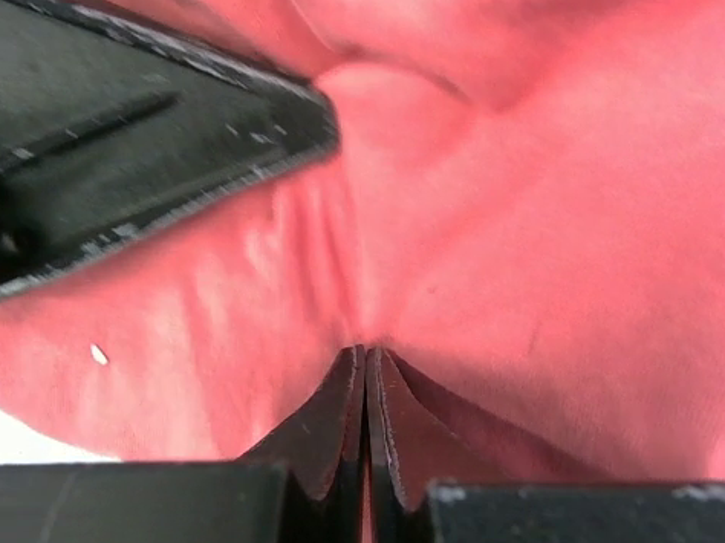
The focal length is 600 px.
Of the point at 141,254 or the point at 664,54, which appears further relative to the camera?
the point at 141,254

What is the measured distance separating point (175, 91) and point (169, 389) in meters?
0.076

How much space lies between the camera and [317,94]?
13.2 centimetres

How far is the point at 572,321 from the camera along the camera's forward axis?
0.386ft

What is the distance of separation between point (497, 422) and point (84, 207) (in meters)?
0.101

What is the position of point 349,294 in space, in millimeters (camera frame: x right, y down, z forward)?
(-3, 5, 138)

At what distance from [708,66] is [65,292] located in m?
0.160

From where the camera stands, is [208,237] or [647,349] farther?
[208,237]

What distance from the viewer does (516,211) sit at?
12.3 cm

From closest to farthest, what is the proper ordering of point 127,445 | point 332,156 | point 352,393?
point 352,393 → point 332,156 → point 127,445

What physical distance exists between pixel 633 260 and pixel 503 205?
27mm

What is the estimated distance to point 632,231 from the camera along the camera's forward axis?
0.116 metres

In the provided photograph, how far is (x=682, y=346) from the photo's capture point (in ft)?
0.368

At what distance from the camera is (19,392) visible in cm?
17.2

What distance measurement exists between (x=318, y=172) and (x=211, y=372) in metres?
0.057

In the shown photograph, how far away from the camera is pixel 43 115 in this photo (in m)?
0.123

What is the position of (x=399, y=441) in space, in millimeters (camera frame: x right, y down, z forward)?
(5, 25, 87)

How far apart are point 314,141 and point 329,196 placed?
0.042 feet

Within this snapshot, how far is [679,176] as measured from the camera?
114 mm

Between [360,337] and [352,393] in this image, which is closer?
[352,393]

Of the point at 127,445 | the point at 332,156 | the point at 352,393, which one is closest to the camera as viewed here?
the point at 352,393

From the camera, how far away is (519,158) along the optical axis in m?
0.123

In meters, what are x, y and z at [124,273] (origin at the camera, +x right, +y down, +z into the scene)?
(-0.062, 0.000, 0.158)
